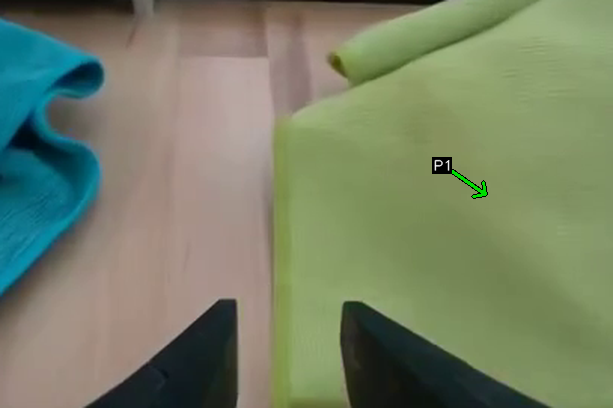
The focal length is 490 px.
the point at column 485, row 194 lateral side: Right
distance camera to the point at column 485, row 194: 168 millimetres
